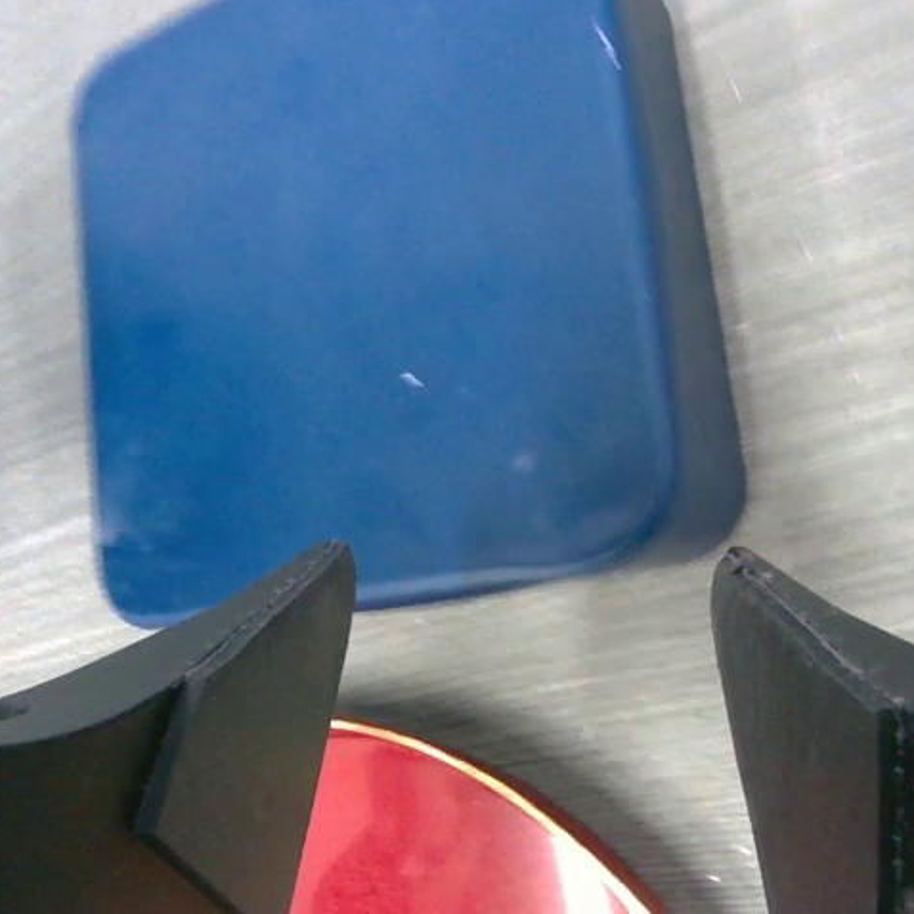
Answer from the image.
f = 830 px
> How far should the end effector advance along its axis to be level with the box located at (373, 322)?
79 mm
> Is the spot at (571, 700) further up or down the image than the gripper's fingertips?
down
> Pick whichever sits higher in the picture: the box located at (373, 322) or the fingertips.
the box located at (373, 322)
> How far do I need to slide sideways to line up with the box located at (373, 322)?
39 mm left
